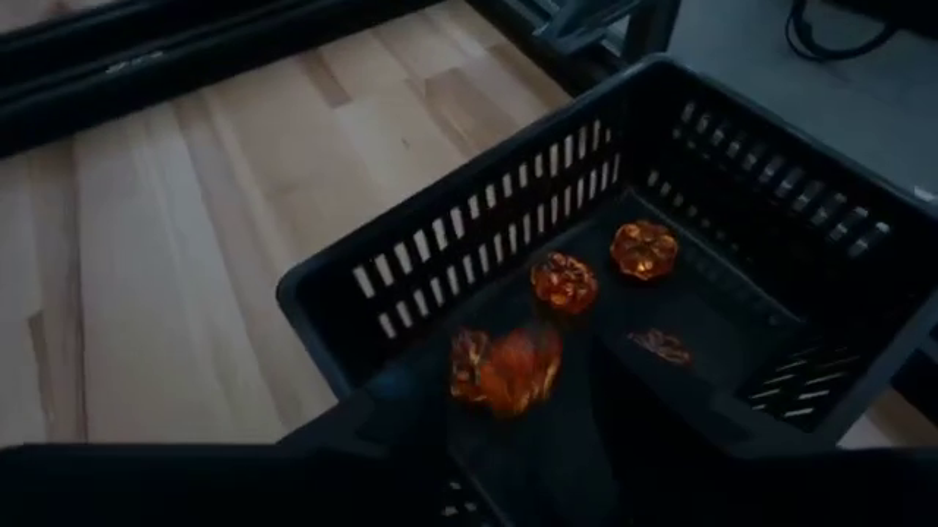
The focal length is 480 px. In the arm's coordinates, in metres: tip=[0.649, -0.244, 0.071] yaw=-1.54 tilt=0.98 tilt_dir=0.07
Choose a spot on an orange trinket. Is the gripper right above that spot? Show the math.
Orange trinket: pixel (504, 371)
Spot straight below the gripper: (515, 403)
Offset right in the picture ≈ -0.004 m
Offset up in the picture ≈ 0.009 m
Picture right, in the arm's axes = (cos(yaw), sin(yaw)) = (cos(-1.54), sin(-1.54)) = (0.031, -1.000)
Picture up, in the arm's axes = (-sin(yaw), cos(yaw)) = (1.000, 0.031)
Move = offset right × picture right + offset up × picture up = -0.004 × (0.031, -1.000) + 0.009 × (1.000, 0.031) = (0.009, 0.004) m
Goal = tip + move = (0.649, -0.244) + (0.009, 0.004) = (0.658, -0.240) m
Length of the move = √(0.009² + 0.004²) = 0.010 m
Lined up (within 0.02 m)? 0.010 < 0.02, so yes
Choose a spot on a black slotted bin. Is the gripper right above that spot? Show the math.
Black slotted bin: pixel (438, 251)
Spot straight below the gripper: (515, 403)
Offset right in the picture ≈ -0.023 m
Offset up in the picture ≈ 0.043 m
Picture right, in the arm's axes = (cos(yaw), sin(yaw)) = (cos(-1.54), sin(-1.54)) = (0.031, -1.000)
Picture up, in the arm's axes = (-sin(yaw), cos(yaw)) = (1.000, 0.031)
Move = offset right × picture right + offset up × picture up = -0.023 × (0.031, -1.000) + 0.043 × (1.000, 0.031) = (0.042, 0.024) m
Goal = tip + move = (0.649, -0.244) + (0.042, 0.024) = (0.691, -0.220) m
Length of the move = √(0.042² + 0.024²) = 0.048 m
Lined up (within 0.02 m)? 0.048 ≥ 0.02, so no
